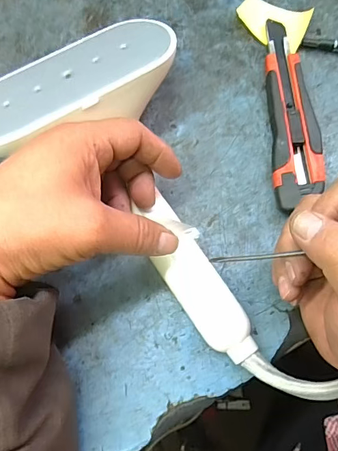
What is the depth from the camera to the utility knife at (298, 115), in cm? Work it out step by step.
Opposite edges: (277, 21), (291, 212)
Actual size across the line of sight ~ 15.7 cm
Size in the image = sqrt((291 - 277)**2 + (212 - 21)**2) = 192 px
Focal length ~ 410 px
Distance from the camera = focal length * actual size / size in the image = 410 * 15.7 / 192 = 33.5 cm
